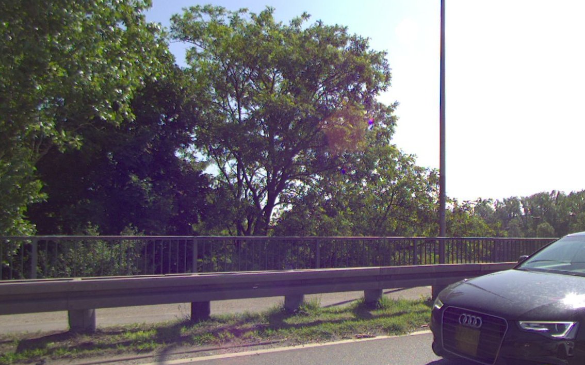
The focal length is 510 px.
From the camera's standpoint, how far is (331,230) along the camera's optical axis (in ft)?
37.2

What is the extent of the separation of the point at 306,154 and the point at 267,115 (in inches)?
85.8

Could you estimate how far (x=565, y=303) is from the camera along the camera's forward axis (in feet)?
15.2

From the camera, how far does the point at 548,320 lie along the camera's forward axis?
15.1 ft

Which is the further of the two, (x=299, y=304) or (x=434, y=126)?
(x=434, y=126)

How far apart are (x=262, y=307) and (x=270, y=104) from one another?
6050mm

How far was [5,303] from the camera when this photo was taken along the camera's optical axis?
5009mm

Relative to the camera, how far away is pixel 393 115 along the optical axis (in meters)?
17.1

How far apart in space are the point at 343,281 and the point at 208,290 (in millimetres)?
1901

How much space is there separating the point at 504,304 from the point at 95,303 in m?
4.27

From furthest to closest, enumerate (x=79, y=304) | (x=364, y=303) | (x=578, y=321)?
1. (x=364, y=303)
2. (x=79, y=304)
3. (x=578, y=321)

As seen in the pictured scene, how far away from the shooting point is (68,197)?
40.7ft

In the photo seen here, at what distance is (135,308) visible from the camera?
727 centimetres

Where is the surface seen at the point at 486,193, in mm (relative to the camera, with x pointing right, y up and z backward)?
(5252, -287, -13538)

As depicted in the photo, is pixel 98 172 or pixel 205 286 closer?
pixel 205 286

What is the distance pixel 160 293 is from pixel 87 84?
12.7 feet

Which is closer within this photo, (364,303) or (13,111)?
(364,303)

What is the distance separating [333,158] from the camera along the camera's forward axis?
52.4 feet

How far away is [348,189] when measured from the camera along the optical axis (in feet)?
53.4

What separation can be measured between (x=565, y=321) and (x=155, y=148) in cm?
1006

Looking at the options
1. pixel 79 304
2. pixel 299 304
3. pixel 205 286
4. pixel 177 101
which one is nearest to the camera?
pixel 79 304

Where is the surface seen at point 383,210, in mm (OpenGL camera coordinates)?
(2378, -715, -13204)

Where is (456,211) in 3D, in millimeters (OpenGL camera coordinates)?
(4116, -682, -12508)
